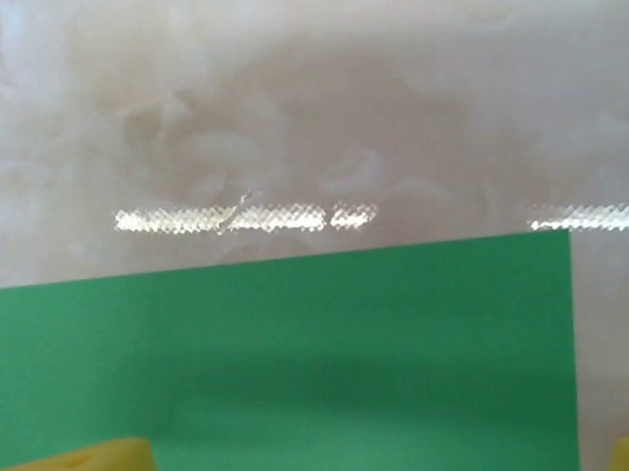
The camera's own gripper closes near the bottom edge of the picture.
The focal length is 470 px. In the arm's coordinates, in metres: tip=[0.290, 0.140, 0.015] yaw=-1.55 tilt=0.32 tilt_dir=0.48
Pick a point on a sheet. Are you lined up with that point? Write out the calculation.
Sheet: at (332, 374)
Where the gripper would land: (387, 441)
Offset right in the image ~ -0.012 m
Offset up in the image ~ 0.015 m
Image right, in the arm's axes = (cos(yaw), sin(yaw)) = (cos(-1.55), sin(-1.55)) = (0.021, -1.000)
Image up, in the arm's axes = (-sin(yaw), cos(yaw)) = (1.000, 0.021)
Move = offset right * image right + offset up * image up = -0.012 * (0.021, -1.000) + 0.015 * (1.000, 0.021) = (0.015, 0.012) m
Goal = tip + move = (0.290, 0.140) + (0.015, 0.012) = (0.305, 0.152) m
Length of the move = sqrt(0.015**2 + 0.012**2) = 0.019 m
Lined up (within 0.02 m)? 0.019 < 0.02, so yes
